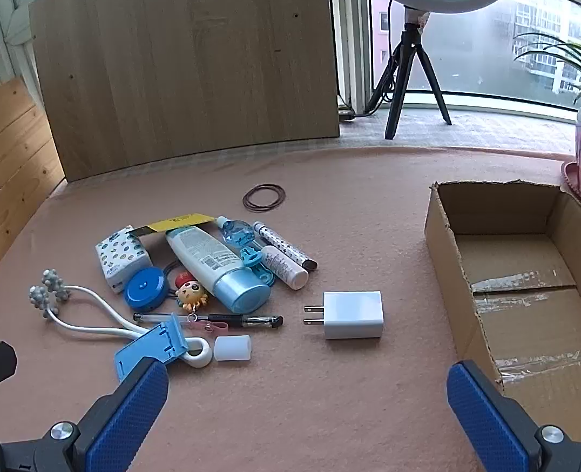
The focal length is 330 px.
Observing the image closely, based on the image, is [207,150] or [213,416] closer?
[213,416]

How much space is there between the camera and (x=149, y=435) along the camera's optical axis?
0.208 meters

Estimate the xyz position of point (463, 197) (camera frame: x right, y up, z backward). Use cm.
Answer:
(16.6, 4.0, -29.1)

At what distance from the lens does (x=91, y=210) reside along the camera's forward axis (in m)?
0.469

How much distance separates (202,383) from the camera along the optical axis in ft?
0.787

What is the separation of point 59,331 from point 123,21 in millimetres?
477

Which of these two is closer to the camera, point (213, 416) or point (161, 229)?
point (213, 416)

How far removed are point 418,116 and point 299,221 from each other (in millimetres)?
367

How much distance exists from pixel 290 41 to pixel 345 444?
50.3 cm

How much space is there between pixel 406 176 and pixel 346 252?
0.158m

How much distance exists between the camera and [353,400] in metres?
0.215

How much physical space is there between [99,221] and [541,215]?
0.576 metres

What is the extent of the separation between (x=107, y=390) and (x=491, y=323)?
34.0 centimetres

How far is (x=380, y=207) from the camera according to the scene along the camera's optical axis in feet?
1.217

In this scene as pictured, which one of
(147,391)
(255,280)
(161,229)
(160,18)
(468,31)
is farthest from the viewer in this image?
(468,31)

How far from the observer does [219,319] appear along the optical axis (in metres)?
0.275

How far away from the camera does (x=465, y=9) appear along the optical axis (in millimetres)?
348

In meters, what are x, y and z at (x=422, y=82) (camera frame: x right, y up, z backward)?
(0.263, 0.318, -0.592)

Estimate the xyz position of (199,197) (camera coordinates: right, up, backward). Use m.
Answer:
(-0.122, 0.053, -0.434)

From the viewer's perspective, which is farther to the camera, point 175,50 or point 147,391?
point 175,50

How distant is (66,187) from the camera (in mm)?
566

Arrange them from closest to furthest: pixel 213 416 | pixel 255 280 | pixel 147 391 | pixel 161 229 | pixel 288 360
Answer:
pixel 147 391, pixel 213 416, pixel 288 360, pixel 255 280, pixel 161 229

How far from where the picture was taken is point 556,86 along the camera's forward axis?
52.6 centimetres
